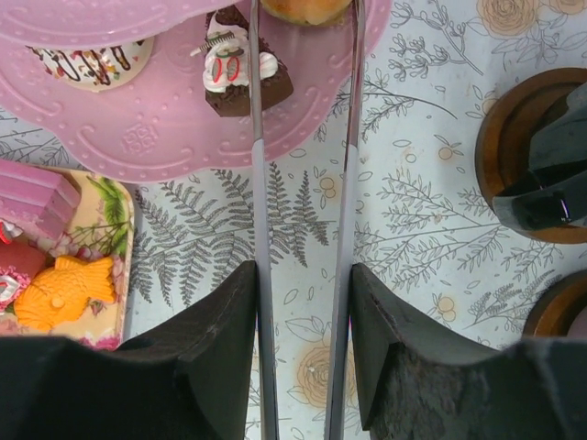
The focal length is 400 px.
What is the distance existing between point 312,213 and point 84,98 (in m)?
0.16

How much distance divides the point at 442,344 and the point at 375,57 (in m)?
0.22

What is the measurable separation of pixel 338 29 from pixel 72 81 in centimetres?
15.9

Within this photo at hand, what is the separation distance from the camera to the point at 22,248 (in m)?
0.24

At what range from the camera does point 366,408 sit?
9.9cm

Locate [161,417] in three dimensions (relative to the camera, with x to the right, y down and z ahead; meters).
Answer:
(-0.019, 0.028, 0.056)

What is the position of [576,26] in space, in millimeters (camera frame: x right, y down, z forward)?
(182, -125, 247)

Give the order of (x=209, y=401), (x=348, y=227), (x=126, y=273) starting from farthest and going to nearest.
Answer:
(x=126, y=273)
(x=348, y=227)
(x=209, y=401)

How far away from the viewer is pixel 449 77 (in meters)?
0.25

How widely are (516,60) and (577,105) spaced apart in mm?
90

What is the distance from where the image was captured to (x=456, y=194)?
0.25 metres

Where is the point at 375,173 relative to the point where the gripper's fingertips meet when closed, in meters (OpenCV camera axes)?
(0.049, -0.050, 0.104)

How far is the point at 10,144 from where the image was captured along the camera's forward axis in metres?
0.26

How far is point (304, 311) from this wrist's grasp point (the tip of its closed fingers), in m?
0.11

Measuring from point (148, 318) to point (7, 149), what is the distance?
0.468ft

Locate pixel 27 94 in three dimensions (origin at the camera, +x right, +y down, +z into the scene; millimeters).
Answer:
(-161, -76, 244)

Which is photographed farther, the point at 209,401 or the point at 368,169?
the point at 368,169

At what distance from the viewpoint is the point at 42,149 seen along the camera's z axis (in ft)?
0.85

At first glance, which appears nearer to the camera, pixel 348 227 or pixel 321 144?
pixel 348 227

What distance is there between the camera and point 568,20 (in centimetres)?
24.8

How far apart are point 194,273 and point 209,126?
9.4cm

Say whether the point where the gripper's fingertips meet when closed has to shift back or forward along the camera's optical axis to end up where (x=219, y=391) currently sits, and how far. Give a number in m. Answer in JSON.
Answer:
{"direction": "back", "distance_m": 0.072}

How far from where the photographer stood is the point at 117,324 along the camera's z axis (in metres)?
0.25

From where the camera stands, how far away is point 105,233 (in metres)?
0.26

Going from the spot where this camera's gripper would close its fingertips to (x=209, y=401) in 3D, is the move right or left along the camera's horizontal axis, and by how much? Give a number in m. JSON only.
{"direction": "left", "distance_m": 0.019}

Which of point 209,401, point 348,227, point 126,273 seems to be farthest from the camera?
point 126,273

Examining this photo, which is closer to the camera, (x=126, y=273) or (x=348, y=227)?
(x=348, y=227)
